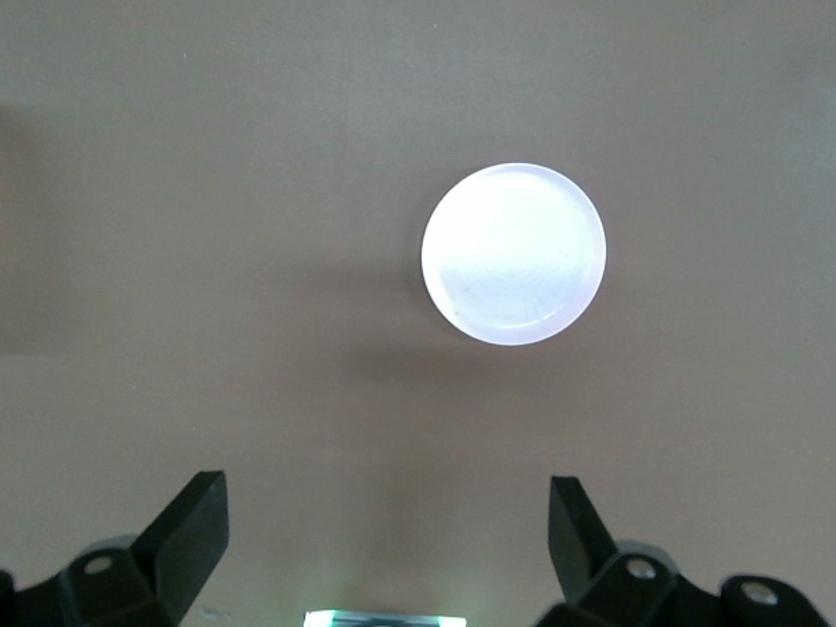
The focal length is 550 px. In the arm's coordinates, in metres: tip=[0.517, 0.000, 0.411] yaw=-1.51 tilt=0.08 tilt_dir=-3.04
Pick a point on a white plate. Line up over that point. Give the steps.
White plate: pixel (515, 237)
Where the gripper would land: (413, 270)
Gap right in the image ≈ 0.105 m
Gap up in the image ≈ 0.034 m
Image right, in the arm's axes = (cos(yaw), sin(yaw)) = (cos(-1.51), sin(-1.51)) = (0.061, -0.998)
Image up, in the arm's axes = (-sin(yaw), cos(yaw)) = (0.998, 0.061)
Move = gap right × image right + gap up × image up = 0.105 × (0.061, -0.998) + 0.034 × (0.998, 0.061) = (0.040, -0.103) m
Target = tip + move = (0.517, 0.000) + (0.040, -0.103) = (0.557, -0.103) m
Distance to move = √(0.040² + (-0.103)²) = 0.110 m
Lined up already (within 0.02 m)? 0.110 ≥ 0.02, so no
